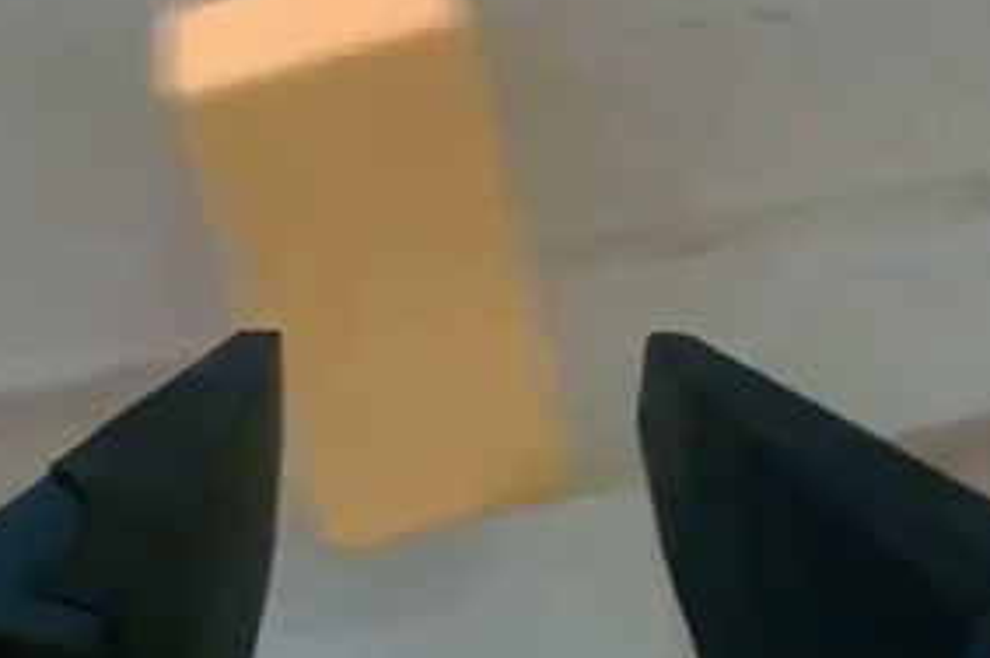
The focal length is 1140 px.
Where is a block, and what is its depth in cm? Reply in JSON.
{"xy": [320, 71], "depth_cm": 10.7}
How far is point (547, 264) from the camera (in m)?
0.156
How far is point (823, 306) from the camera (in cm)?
16.6
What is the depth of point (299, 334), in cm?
11.9
